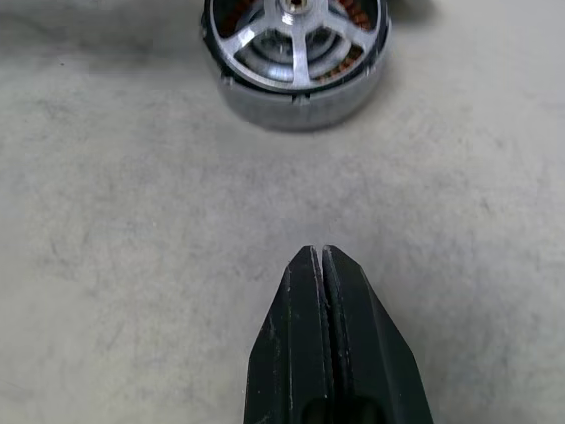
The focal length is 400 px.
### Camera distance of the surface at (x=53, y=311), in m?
Close to 0.124 meters.

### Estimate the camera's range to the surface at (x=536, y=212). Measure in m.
That's 0.140 meters.

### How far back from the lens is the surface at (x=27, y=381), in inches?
The surface at (x=27, y=381) sits about 4.5 inches away.

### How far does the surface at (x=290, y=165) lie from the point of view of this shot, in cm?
15.0 centimeters, roughly.

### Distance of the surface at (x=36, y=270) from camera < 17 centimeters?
yes

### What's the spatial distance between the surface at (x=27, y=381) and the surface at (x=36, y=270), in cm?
3.4 centimeters

